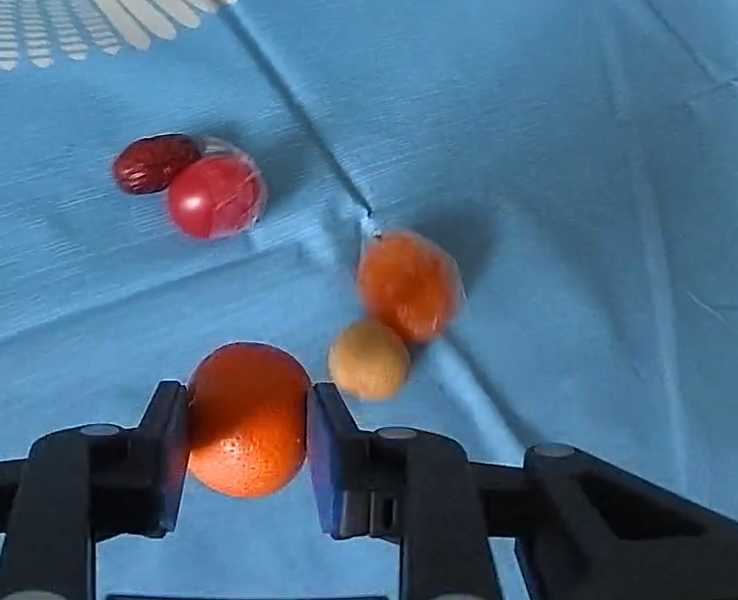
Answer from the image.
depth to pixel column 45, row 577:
6.4 centimetres
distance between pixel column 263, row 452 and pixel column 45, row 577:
7.2 centimetres
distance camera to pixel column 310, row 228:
26.9 centimetres
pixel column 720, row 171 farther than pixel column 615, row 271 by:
7.1 centimetres
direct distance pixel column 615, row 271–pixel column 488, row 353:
8.5 centimetres
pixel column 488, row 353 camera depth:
27.0 centimetres
